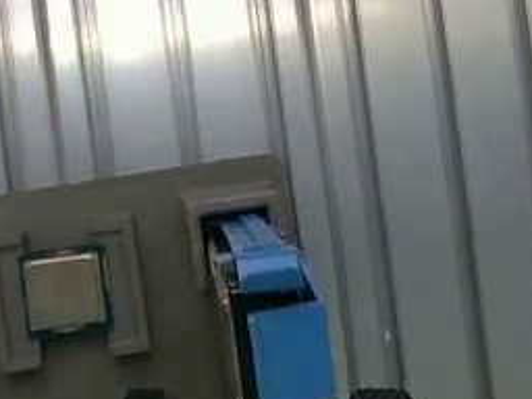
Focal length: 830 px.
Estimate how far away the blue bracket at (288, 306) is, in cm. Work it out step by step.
Real size ≈ 2.0 cm
Opposite edges: (248, 316), (319, 299)
Size in pixels = √((319 - 248)² + (316 - 299)²) = 73 px
Distance from the camera = focal length · real size / size in pixels = 830 · 2.0 / 73 = 22.7 cm
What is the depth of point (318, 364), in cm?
21.7
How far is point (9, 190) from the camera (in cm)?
37.4
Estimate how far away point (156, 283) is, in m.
0.363
